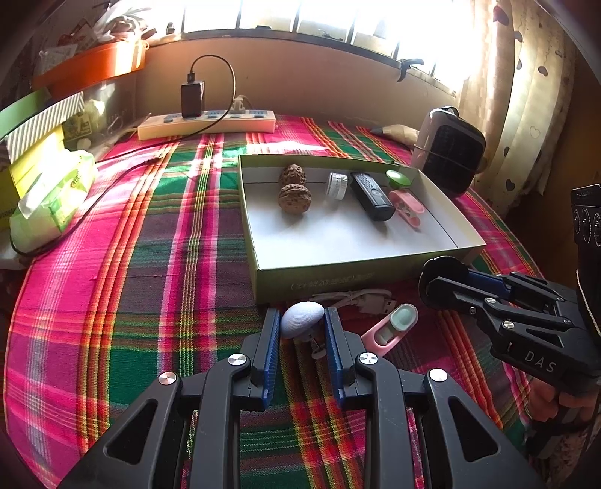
Could you estimate how far point (330, 251) is from the camera? Round it. Say it as you would aloud.
nineteen centimetres

When you look at this photo, can you tell me which of the two, point (433, 215) or point (201, 318), is positioned farther away from the camera that took it?
point (433, 215)

what is distance of point (223, 376) to the camera
Round it. Say it as you would aloud.
seven centimetres

Let me know the depth of point (360, 300). Round it. Say it as you would aloud.
fifteen centimetres

How far into the scene is point (387, 260), counting from the camera? Round it. Say it as you would aloud.
fifteen centimetres

what is distance between point (387, 260) and point (330, 251)
Round it. Say it as you would aloud.
five centimetres

How far from the camera would you say point (169, 312) is? Round it. Say it as you would aloud.
thirteen centimetres

